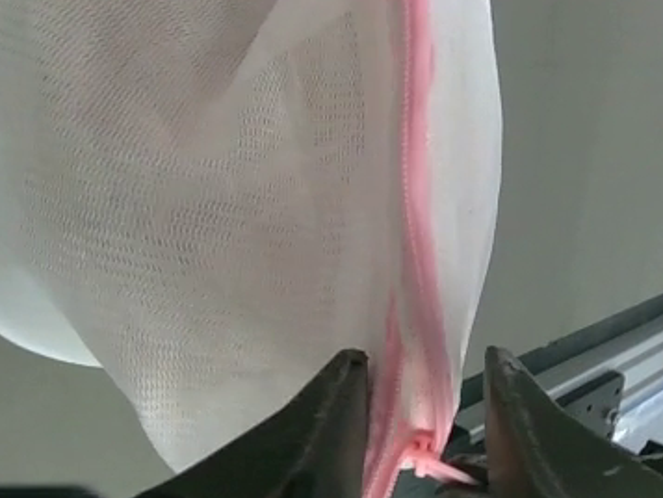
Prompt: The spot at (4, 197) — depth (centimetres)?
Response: 19.2 centimetres

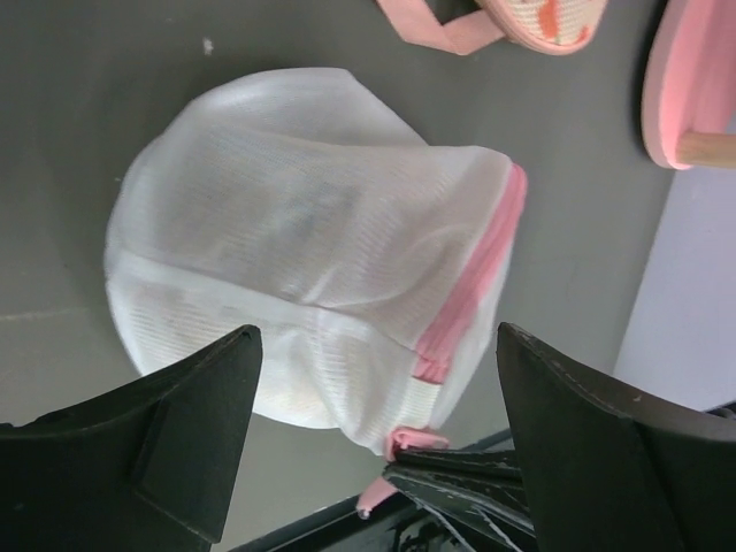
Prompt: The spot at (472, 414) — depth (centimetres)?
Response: 41.5 centimetres

